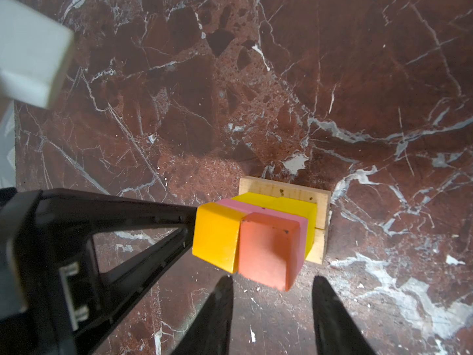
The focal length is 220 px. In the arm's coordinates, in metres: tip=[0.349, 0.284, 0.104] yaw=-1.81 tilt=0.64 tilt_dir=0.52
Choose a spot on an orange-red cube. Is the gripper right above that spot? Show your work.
Orange-red cube: pixel (268, 247)
Where the gripper would land: (283, 268)
Error right in the image ≈ -0.007 m
Error up in the image ≈ 0.009 m
Image right, in the arm's axes = (cos(yaw), sin(yaw)) = (cos(-1.81), sin(-1.81)) = (-0.237, -0.972)
Image up, in the arm's axes = (-sin(yaw), cos(yaw)) = (0.972, -0.237)
Move = error right × image right + error up × image up = -0.007 × (-0.237, -0.972) + 0.009 × (0.972, -0.237) = (0.010, 0.005) m
New position = tip + move = (0.349, 0.284) + (0.010, 0.005) = (0.359, 0.289) m
Length of the move = √(0.010² + 0.005²) = 0.011 m
Lined up (within 0.02 m)? 0.011 < 0.02, so yes
